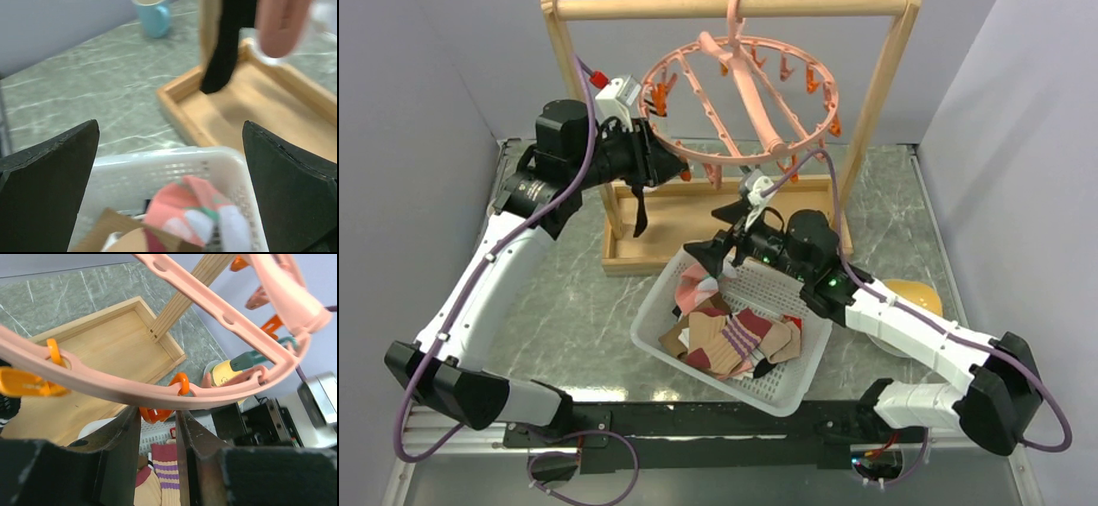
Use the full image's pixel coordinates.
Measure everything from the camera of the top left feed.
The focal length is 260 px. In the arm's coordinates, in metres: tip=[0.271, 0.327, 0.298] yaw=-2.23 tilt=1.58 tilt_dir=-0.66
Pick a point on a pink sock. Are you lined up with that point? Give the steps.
Pink sock: pixel (189, 207)
Going straight down, the gripper lands at: (194, 221)
Offset right in the picture ≈ -0.006 m
Offset up in the picture ≈ 0.019 m
Picture right, in the arm's axes = (cos(yaw), sin(yaw)) = (cos(-2.23), sin(-2.23)) = (-0.612, -0.790)
Picture up, in the arm's axes = (-sin(yaw), cos(yaw)) = (0.790, -0.612)
Move = offset right · picture right + offset up · picture up = -0.006 · (-0.612, -0.790) + 0.019 · (0.790, -0.612) = (0.019, -0.007) m
Target = tip + move = (0.271, 0.327) + (0.019, -0.007) = (0.290, 0.320) m
Length of the move = √(0.019² + (-0.007)²) = 0.02025 m
Lined up (within 0.02 m)? 0.02025 ≥ 0.02, so no
